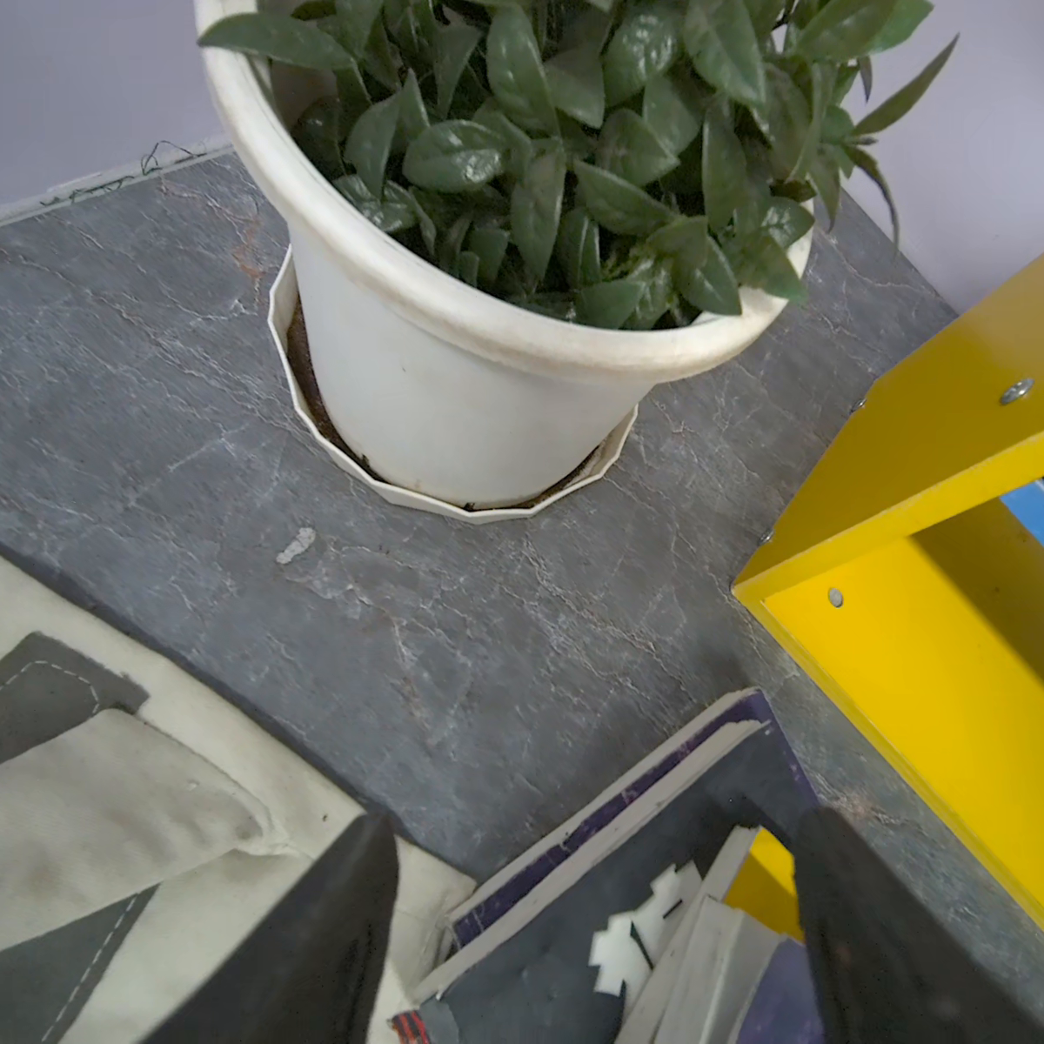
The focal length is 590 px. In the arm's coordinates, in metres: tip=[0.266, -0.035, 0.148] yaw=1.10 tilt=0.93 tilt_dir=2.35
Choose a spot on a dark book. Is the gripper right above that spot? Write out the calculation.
Dark book: at (598, 868)
Spot straight below the gripper: (426, 817)
Gap right in the picture ≈ 0.050 m
Gap up in the picture ≈ -0.015 m
Picture right, in the arm's axes = (cos(yaw), sin(yaw)) = (cos(1.10), sin(1.10)) = (0.454, 0.891)
Picture up, in the arm's axes = (-sin(yaw), cos(yaw)) = (-0.891, 0.454)
Move = gap right × picture right + gap up × picture up = 0.050 × (0.454, 0.891) + (-0.015) × (-0.891, 0.454) = (0.036, 0.038) m
Target = tip + move = (0.266, -0.035) + (0.036, 0.038) = (0.302, 0.003) m
Distance to move = √(0.036² + 0.038²) = 0.052 m
Lined up (within 0.02 m)? 0.052 ≥ 0.02, so no
